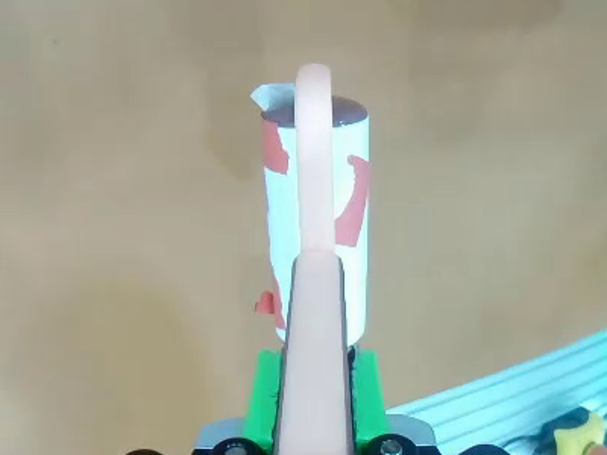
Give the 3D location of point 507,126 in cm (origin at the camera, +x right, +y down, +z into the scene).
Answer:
(17.5, -8.7, 44.5)

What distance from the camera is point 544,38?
1.435ft

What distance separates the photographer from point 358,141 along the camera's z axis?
180 millimetres

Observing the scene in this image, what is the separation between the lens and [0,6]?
1.022 ft

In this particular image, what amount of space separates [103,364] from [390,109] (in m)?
0.291

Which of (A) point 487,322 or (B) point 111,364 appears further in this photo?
(A) point 487,322

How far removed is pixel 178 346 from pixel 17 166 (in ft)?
0.581

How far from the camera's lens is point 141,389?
401 mm

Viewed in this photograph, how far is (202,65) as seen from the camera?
36.4cm

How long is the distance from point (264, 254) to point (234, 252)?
2.3 centimetres

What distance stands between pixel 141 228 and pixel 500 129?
0.985 feet

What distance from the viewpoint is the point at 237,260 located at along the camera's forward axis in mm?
402

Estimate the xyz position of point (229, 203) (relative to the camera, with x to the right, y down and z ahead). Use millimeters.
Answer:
(-53, -17, 391)

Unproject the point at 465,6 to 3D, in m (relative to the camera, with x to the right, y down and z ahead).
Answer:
(0.130, -0.179, 0.409)

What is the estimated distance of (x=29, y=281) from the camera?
35.9 cm

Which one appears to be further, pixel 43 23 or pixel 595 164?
pixel 595 164

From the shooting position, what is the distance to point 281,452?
0.111 meters

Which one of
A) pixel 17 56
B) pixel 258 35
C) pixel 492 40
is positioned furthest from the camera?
pixel 492 40

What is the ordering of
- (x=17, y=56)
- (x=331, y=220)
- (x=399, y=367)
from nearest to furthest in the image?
(x=331, y=220), (x=17, y=56), (x=399, y=367)

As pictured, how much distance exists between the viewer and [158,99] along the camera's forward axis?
360 millimetres

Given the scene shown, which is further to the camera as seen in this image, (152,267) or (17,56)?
(152,267)

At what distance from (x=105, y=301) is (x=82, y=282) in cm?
2.1

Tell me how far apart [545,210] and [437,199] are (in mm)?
121
